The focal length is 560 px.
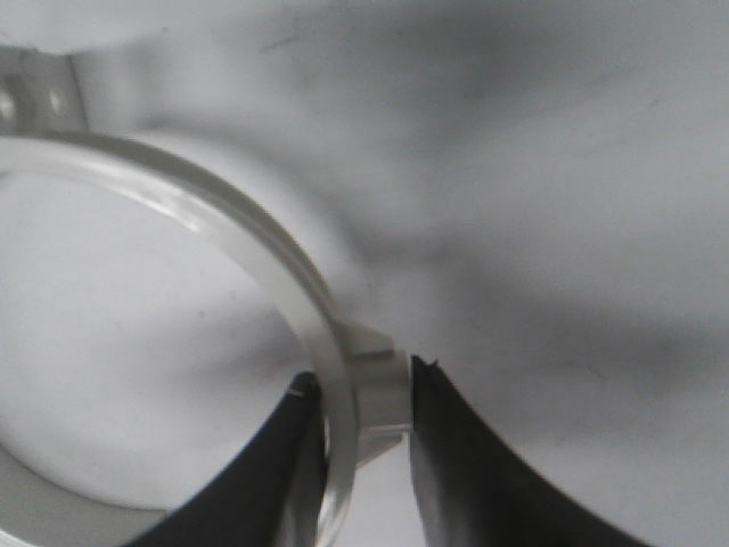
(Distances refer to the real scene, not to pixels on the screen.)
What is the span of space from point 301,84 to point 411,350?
79 millimetres

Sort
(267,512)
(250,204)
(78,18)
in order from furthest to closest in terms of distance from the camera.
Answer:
(78,18), (250,204), (267,512)

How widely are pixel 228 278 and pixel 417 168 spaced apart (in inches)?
2.38

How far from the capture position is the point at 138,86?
0.472ft

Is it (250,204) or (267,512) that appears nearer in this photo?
(267,512)

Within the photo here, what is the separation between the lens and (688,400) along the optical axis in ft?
0.54

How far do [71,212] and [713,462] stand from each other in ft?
0.65

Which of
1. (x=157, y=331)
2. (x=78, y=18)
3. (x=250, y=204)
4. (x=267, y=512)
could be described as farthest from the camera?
(x=157, y=331)

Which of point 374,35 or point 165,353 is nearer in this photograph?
point 374,35

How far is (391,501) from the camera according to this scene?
173 mm

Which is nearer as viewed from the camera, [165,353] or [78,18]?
[78,18]

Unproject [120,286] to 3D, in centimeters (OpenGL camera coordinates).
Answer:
(-6.7, -0.7, -15.8)

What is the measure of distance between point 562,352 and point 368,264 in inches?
2.40

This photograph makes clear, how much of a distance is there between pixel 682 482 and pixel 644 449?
17 millimetres

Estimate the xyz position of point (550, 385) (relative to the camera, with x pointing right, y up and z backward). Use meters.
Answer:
(0.055, -0.036, -0.163)

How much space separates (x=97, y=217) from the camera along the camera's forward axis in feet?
0.50

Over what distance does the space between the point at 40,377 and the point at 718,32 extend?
0.670 ft

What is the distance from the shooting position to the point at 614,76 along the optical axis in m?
0.14

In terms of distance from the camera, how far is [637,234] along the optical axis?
15.2 centimetres

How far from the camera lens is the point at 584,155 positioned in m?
0.15

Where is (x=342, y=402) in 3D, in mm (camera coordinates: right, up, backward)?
(-4, -28, -109)

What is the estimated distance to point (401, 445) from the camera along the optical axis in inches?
6.64

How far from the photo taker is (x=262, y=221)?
0.11m
